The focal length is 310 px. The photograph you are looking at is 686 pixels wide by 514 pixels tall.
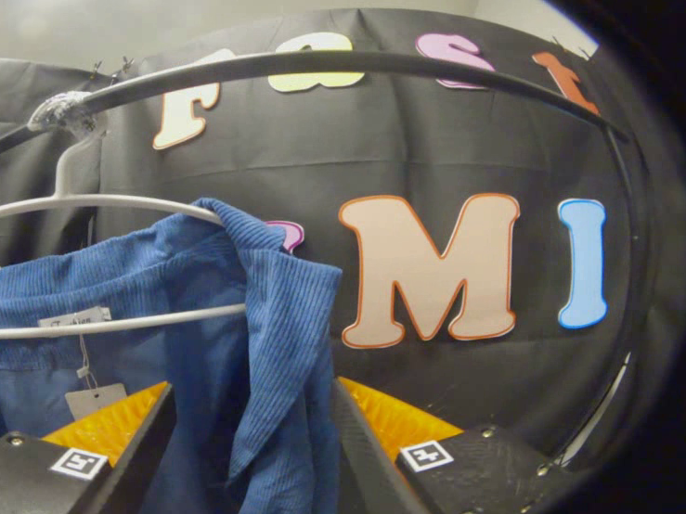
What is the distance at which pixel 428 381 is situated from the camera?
541 mm

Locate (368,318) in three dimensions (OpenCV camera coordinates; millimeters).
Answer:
(50, 127, 540)

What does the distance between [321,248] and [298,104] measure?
366 millimetres

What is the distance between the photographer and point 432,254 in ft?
1.723

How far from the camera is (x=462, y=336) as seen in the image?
53.3 centimetres

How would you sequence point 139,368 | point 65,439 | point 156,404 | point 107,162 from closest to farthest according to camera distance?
1. point 65,439
2. point 156,404
3. point 139,368
4. point 107,162

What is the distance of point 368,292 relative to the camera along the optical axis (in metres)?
0.537

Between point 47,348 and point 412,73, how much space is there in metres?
0.308

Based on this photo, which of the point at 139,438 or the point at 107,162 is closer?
the point at 139,438

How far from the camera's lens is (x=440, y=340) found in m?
0.538

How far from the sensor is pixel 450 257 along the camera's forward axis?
523 millimetres

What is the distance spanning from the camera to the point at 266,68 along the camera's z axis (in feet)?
0.444

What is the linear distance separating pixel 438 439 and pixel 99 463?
0.112 meters

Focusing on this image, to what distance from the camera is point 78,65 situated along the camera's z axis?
543 millimetres

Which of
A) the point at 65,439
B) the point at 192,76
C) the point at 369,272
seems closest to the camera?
the point at 65,439

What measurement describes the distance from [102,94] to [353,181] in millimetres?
466

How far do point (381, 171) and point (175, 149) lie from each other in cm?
49.1

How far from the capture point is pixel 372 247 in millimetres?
533

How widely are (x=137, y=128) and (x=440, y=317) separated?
93.1 centimetres

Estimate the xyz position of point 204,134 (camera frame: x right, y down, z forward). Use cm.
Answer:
(-30.4, -33.9, 59.3)

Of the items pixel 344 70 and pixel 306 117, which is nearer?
pixel 344 70

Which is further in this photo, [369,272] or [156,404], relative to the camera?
[369,272]

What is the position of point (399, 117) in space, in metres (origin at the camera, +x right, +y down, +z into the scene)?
(0.139, -0.321, 0.553)
